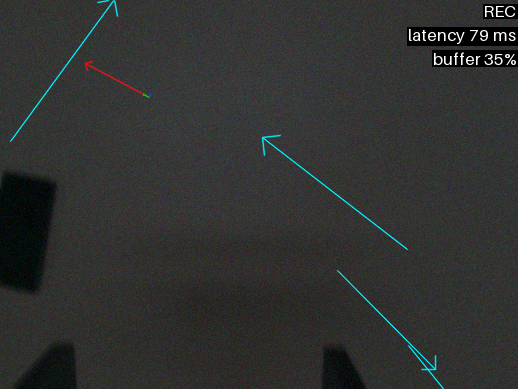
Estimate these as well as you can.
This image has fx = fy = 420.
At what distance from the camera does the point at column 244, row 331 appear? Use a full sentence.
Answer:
The camera sees the point at column 244, row 331 at a depth of 58.8 centimeters.
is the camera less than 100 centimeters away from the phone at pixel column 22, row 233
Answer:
Yep
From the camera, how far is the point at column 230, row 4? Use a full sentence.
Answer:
From the lens, the point at column 230, row 4 is about 55.1 centimeters away.
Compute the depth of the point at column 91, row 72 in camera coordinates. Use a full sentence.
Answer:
The point at column 91, row 72 has a depth from the camera of 54.8 centimeters.
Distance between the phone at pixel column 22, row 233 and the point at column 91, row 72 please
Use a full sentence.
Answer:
A straight line from the phone at pixel column 22, row 233 to the point at column 91, row 72 would be 23.6 centimeters long.
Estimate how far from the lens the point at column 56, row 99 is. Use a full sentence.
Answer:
The camera is separated from the point at column 56, row 99 by 54.8 centimeters.
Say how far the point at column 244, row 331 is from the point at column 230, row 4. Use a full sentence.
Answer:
A straight line from the point at column 244, row 331 to the point at column 230, row 4 would be 44.0 centimeters long.
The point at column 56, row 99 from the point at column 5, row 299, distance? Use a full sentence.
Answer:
As the crow flies, the point at column 56, row 99 to the point at column 5, row 299 is 28.7 centimeters.
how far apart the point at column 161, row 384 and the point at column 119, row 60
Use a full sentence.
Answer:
A straight line from the point at column 161, row 384 to the point at column 119, row 60 would be 45.1 centimeters long.
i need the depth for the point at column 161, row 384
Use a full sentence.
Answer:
Along the camera's viewing axis, the point at column 161, row 384 is 58.8 centimeters out.
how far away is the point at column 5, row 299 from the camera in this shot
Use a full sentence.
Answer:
The depth of the point at column 5, row 299 is 56.7 centimeters.
